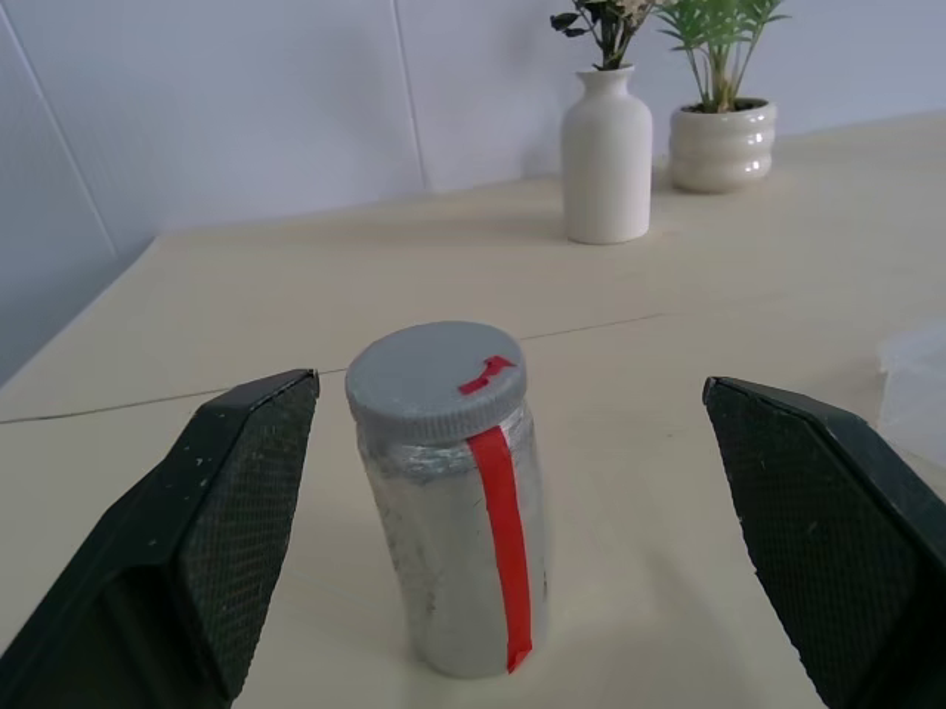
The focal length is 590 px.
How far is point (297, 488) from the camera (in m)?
0.093
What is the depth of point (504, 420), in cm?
14.2
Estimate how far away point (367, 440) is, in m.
0.146
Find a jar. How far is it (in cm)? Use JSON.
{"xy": [435, 392], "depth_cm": 14.0}
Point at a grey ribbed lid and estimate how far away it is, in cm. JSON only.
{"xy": [405, 380], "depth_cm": 14.6}
